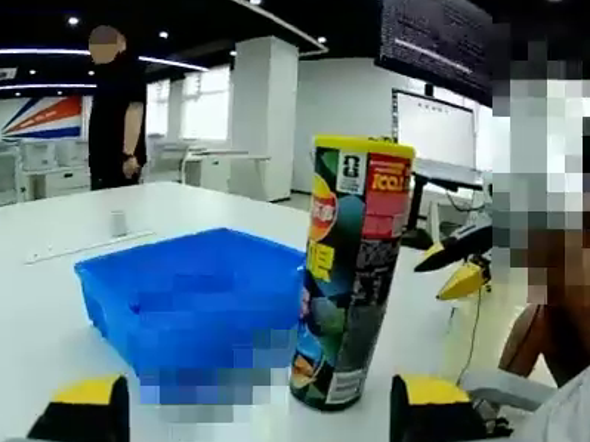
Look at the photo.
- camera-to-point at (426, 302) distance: 42.8 cm.
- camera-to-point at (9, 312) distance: 25.0 cm.
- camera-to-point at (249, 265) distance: 41.4 cm.
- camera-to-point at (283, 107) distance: 437.5 cm.
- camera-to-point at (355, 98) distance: 466.5 cm.
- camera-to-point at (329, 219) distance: 19.7 cm.
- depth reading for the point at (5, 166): 141.0 cm.
